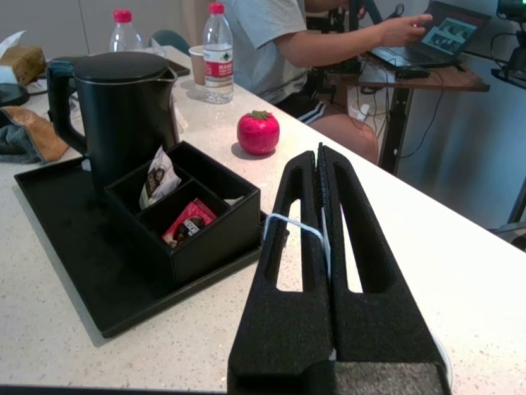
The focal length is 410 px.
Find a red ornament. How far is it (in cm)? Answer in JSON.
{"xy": [258, 133], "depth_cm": 69.4}
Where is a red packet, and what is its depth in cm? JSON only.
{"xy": [188, 220], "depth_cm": 47.9}
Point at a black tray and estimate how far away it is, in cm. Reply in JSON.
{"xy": [67, 227], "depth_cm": 53.5}
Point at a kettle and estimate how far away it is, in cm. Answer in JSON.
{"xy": [122, 114], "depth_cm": 51.3}
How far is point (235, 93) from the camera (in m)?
0.983
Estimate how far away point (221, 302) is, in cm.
44.2
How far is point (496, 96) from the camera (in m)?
1.524
